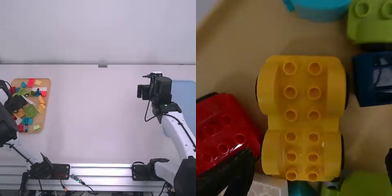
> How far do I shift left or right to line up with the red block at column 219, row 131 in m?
0.07 left
